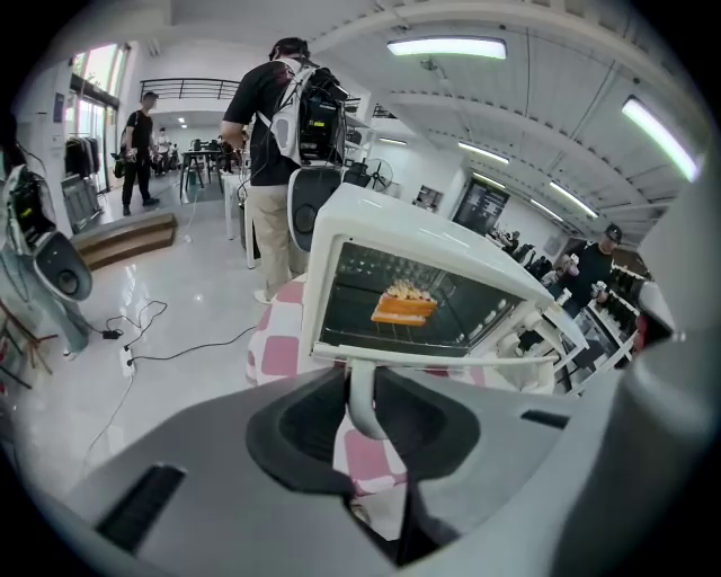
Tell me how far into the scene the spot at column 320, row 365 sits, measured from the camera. 11.5 in.
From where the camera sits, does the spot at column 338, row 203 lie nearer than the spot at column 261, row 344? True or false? True.
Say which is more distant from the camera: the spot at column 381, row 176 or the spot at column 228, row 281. The spot at column 381, row 176.
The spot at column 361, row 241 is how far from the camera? 6.2 in.
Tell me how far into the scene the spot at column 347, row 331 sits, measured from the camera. 11.5 in.
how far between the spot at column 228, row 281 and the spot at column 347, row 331 58.8 in.
